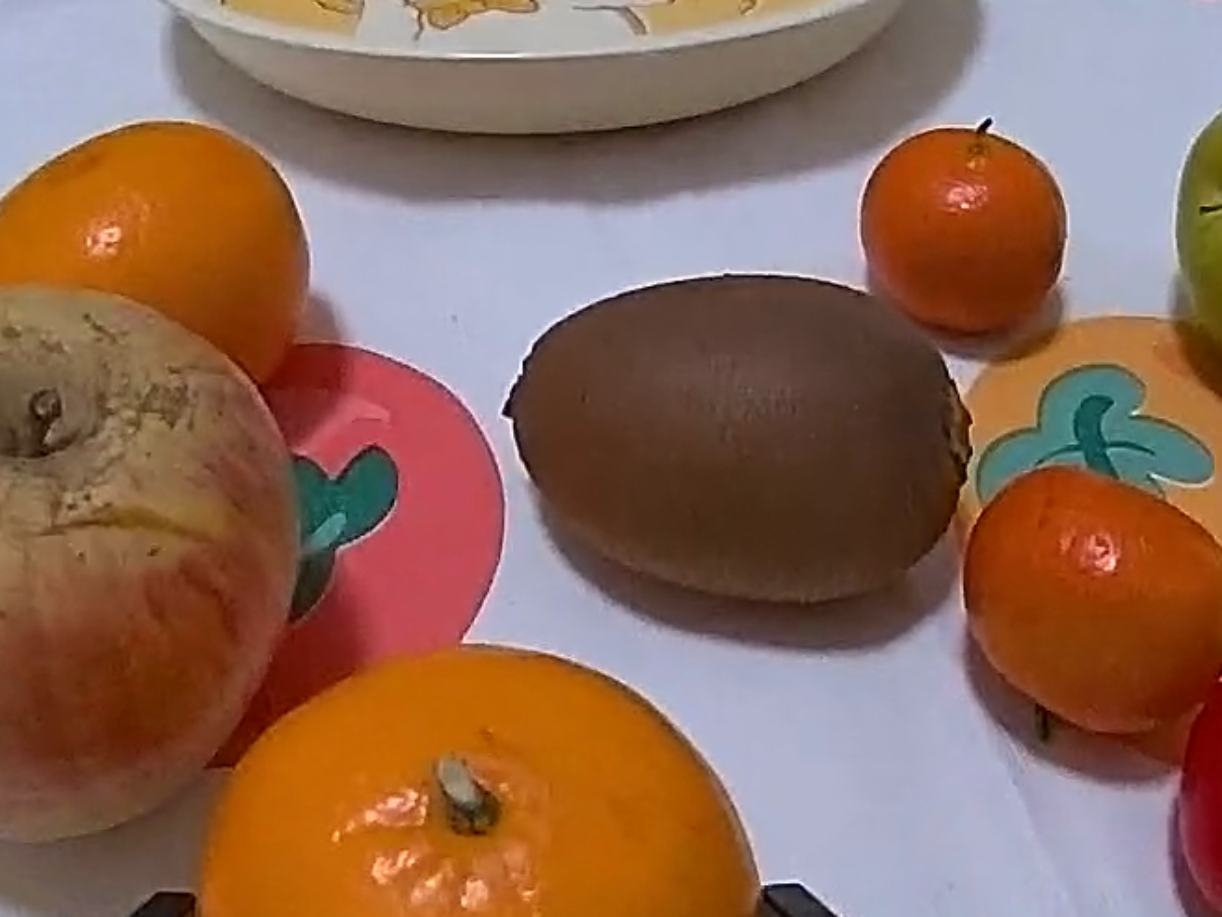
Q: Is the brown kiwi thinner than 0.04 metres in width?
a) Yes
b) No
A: b
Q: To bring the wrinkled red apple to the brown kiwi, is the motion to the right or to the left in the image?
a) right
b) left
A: a
